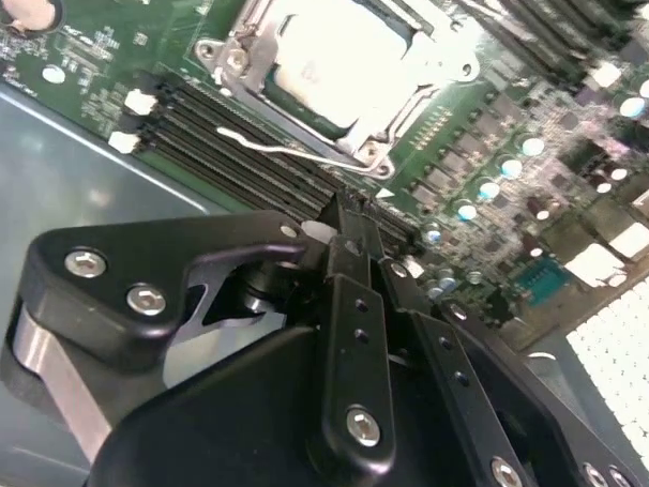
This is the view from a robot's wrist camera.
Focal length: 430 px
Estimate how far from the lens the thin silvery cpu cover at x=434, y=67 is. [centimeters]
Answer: Estimated at 17.3 cm.
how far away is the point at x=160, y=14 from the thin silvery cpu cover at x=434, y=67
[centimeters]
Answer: They're about 11.3 cm apart.
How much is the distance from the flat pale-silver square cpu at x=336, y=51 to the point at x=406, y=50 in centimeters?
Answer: Around 2.8 cm, point to point.
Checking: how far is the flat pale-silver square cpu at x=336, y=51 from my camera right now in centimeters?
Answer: 16.8 cm or so.
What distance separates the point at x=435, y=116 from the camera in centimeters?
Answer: Around 18.9 cm.
